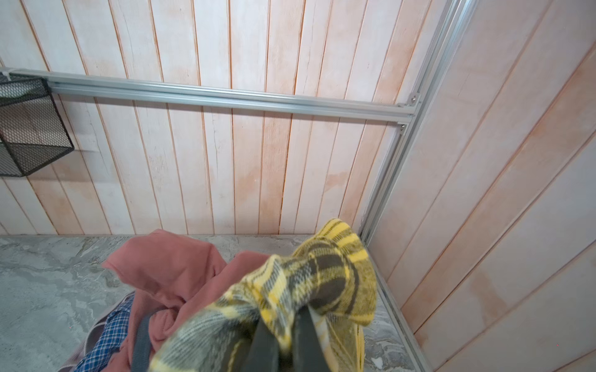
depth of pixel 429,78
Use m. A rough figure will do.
Around 0.44 m
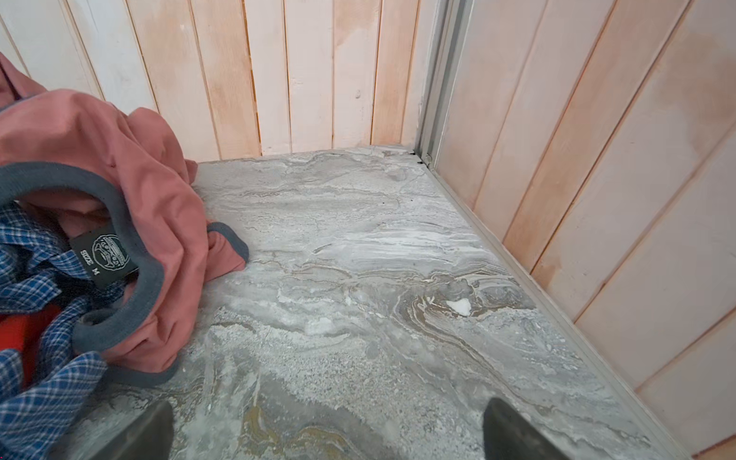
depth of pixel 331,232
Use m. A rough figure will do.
Around 0.36 m
